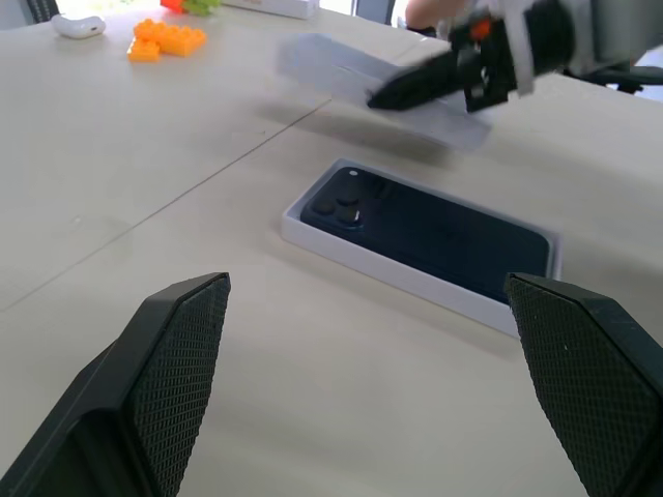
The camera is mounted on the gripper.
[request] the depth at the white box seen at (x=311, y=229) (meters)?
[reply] Somewhere near 0.260 m.
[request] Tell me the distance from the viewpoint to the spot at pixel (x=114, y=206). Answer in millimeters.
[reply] Around 277 mm.
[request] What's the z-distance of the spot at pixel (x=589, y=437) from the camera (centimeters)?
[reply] 6.9 cm.
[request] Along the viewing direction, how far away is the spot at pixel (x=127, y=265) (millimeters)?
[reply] Around 242 mm.
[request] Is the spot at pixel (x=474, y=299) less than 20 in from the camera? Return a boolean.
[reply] True
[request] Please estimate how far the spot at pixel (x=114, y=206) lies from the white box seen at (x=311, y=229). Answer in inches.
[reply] Estimated: 5.4 in.
